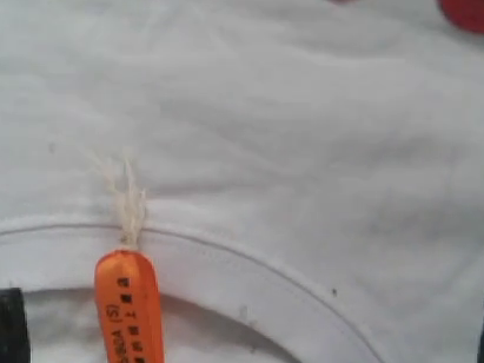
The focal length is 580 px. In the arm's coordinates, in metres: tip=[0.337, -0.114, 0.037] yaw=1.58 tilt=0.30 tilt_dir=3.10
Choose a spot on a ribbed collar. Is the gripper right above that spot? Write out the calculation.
Ribbed collar: at (254, 279)
Spot straight below the gripper: (254, 276)
Error right in the image ≈ 0.000 m
Error up in the image ≈ -0.001 m
Image right, in the arm's axes = (cos(yaw), sin(yaw)) = (cos(1.58), sin(1.58)) = (-0.009, 1.000)
Image up, in the arm's axes = (-sin(yaw), cos(yaw)) = (-1.000, -0.009)
Move = error right * image right + error up * image up = 0.000 * (-0.009, 1.000) + (-0.001) * (-1.000, -0.009) = (0.001, 0.000) m
Target = tip + move = (0.337, -0.114) + (0.001, 0.000) = (0.338, -0.114) m
Distance to move = sqrt(0.001^2 + 0.000^2) = 0.001 m
Lined up (within 0.02 m)? 0.001 < 0.02, so yes
